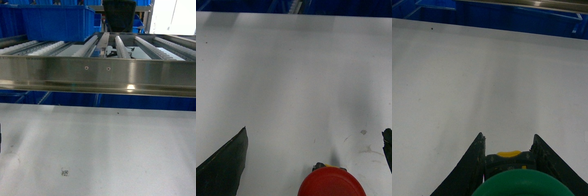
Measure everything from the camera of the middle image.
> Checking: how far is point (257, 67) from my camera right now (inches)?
It's roughly 8.6 in from the lens.
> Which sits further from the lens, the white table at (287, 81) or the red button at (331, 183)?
That's the white table.
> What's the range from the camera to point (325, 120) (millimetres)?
It's about 173 mm away.
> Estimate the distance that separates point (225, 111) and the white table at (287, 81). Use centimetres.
Just about 8.1 cm.
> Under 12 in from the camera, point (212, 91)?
yes
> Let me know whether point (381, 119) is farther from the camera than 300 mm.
no
